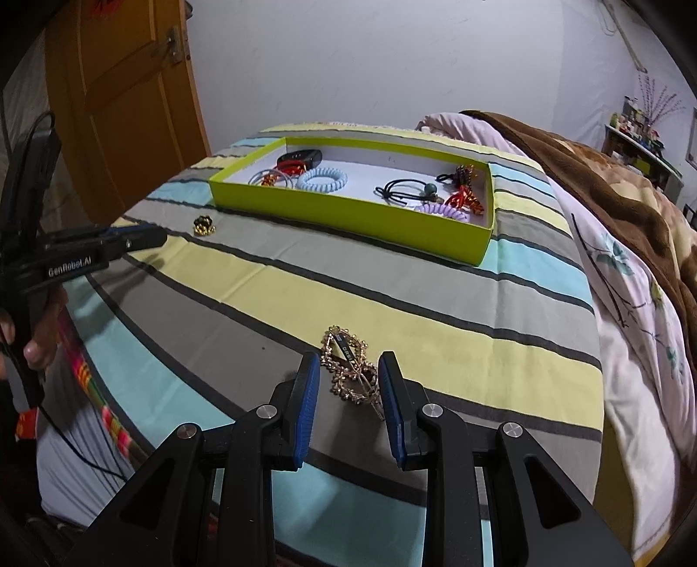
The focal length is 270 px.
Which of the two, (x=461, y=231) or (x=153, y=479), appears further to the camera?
(x=461, y=231)

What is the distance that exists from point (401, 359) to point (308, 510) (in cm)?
9.2

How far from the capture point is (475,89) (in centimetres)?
101.7

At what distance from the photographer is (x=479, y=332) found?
0.15m

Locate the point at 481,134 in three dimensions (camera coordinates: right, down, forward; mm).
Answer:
(326, -384, 507)

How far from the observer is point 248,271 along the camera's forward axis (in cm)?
19.5

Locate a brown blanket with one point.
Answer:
(610, 188)

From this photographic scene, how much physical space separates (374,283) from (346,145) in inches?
8.96

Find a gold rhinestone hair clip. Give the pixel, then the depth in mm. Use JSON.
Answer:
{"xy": [351, 367], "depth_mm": 138}

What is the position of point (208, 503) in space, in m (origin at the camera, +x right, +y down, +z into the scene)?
(-0.040, 0.061, 0.052)

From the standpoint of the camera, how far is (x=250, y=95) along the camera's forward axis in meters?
1.01

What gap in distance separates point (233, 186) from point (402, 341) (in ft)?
0.70

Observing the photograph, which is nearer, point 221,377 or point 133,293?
point 221,377

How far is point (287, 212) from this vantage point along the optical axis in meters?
0.23

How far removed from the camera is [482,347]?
141mm

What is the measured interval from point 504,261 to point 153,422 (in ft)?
0.88

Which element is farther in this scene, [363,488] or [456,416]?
[363,488]

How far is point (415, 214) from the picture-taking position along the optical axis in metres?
0.18

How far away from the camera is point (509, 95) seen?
1015 millimetres
